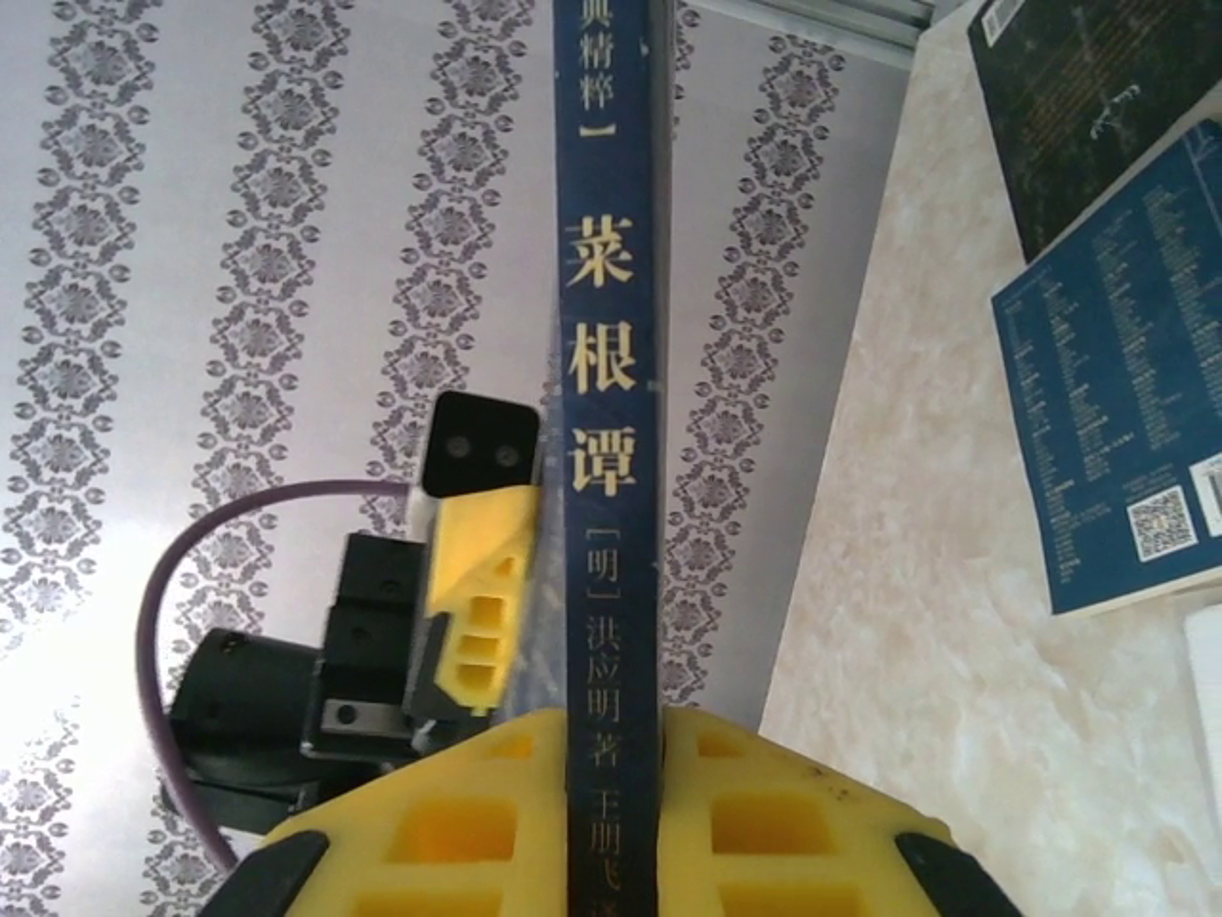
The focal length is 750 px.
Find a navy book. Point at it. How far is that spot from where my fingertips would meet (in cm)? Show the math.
Where the fingertips would meet: at (616, 750), depth ≈ 9.3 cm
Navy book: at (1110, 325), depth ≈ 34.2 cm
Forward = object depth - fingertip depth = 34.2 - 9.3 = 24.9 cm
Right of the fingertips ≈ 22.9 cm
Down from the fingertips ≈ -10.0 cm
Total distance = √(forward² + right² + down²) = √(24.9² + 22.9² + (-10.0)²) = 35.3 cm
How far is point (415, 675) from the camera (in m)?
0.200
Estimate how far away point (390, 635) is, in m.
0.238
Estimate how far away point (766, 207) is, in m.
0.654
